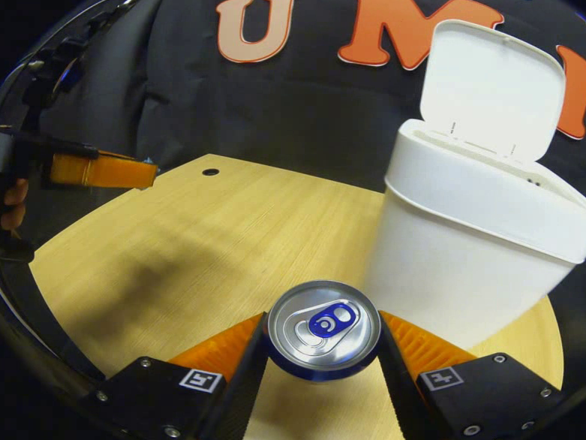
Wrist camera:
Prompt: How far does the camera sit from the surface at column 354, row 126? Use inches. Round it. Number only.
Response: 18

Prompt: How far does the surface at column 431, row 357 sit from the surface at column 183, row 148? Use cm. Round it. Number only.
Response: 71

